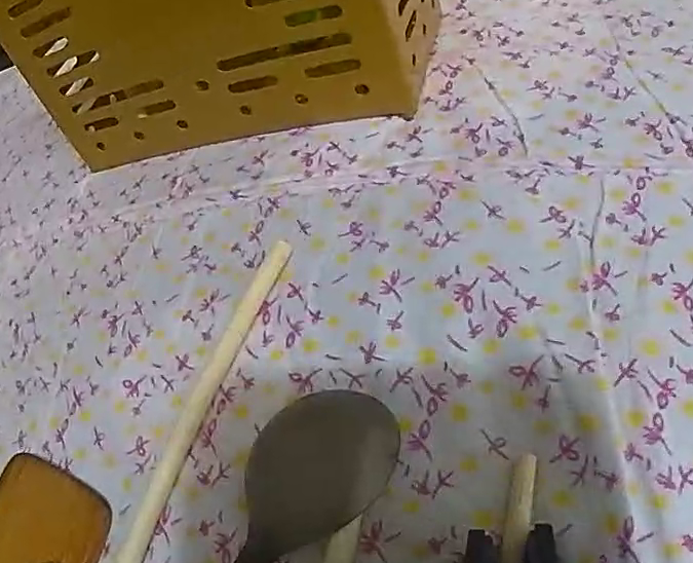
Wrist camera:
Work out how far the point at <45, 148> is from the camera's viewpoint. Measure in mm. A rough figure will do.
Answer:
293
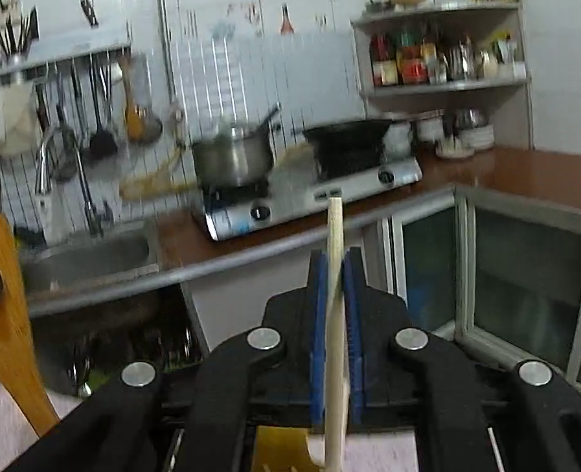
Work out how far the point at <80, 453> is from the camera's viewpoint. Measure in mm. A rough figure will do.
Answer:
58
